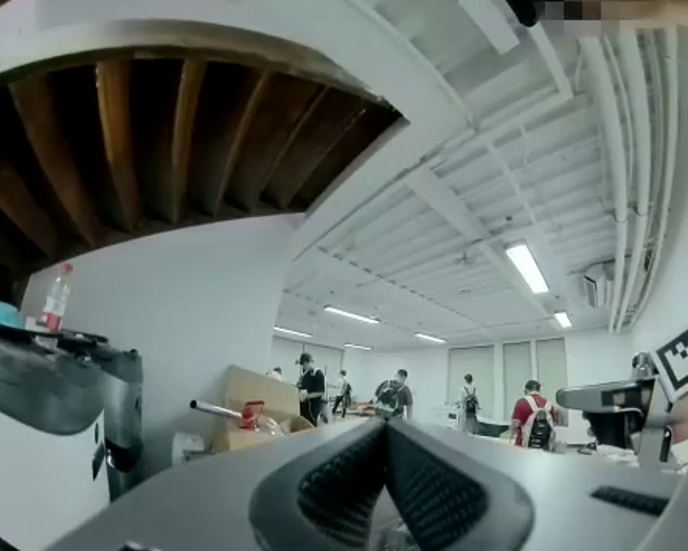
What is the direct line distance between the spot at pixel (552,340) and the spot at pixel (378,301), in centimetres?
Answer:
About 383.7 centimetres.
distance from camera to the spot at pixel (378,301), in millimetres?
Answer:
About 4113 millimetres.
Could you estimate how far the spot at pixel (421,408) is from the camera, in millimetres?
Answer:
About 4162 millimetres.
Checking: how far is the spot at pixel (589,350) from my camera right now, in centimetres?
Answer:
About 293.9 centimetres.
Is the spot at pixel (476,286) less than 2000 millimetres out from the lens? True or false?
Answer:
False.
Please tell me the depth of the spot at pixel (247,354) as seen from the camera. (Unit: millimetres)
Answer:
About 1646 millimetres.
